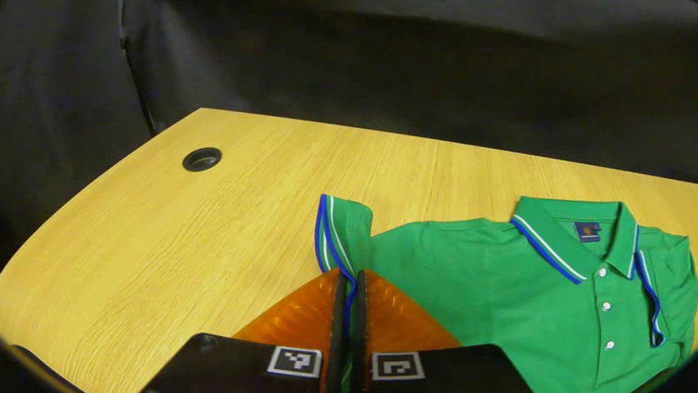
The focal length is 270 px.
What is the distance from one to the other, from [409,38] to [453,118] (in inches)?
5.52

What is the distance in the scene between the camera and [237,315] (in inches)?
6.13

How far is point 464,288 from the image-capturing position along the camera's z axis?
0.566ft

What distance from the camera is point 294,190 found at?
0.842 ft

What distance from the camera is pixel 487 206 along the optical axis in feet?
0.768

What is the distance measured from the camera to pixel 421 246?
0.672 ft

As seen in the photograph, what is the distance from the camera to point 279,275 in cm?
18.3

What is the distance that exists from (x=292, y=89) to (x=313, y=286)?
14.27 inches

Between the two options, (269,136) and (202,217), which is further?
(269,136)

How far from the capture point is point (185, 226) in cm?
21.8

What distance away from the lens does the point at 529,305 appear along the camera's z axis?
0.482 ft

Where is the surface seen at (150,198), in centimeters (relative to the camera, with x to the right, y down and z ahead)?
(-22.4, 1.2, 24.5)

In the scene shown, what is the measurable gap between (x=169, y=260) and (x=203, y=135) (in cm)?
24.8

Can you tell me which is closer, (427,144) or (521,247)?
(521,247)

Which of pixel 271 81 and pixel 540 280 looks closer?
pixel 540 280

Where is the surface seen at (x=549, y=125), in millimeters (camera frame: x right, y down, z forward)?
(290, -103, 294)

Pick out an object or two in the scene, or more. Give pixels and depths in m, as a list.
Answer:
- wooden table (175,232): 0.211 m
- green polo shirt (518,290): 0.161 m

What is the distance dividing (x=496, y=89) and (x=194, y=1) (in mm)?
530
